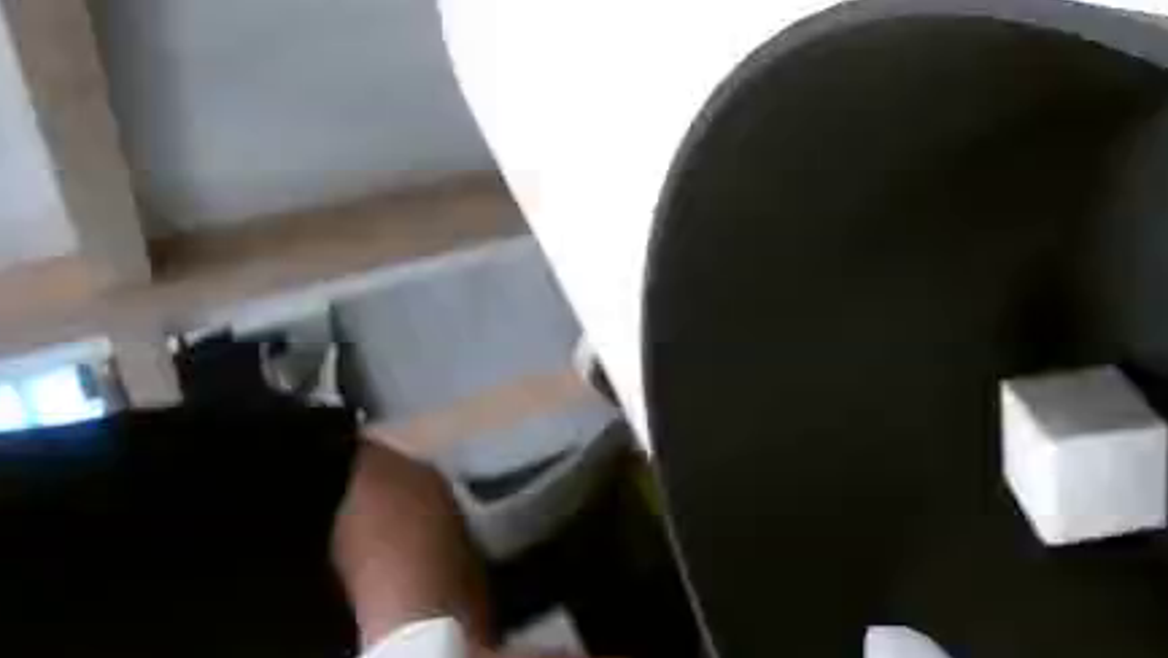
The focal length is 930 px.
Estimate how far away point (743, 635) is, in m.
0.195
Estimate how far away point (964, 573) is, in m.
0.202
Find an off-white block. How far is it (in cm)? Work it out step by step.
Pixel: (1085, 446)
Edges: (1077, 373), (1098, 536)
Span in pixels = √((1098 − 1077)² + (536 − 373)²) = 164 px
Real span ≈ 3.1 cm
Distance = focal length × real span ÷ span in pixels = 930 × 3.1 ÷ 164 = 17.6 cm
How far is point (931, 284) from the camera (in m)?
0.192
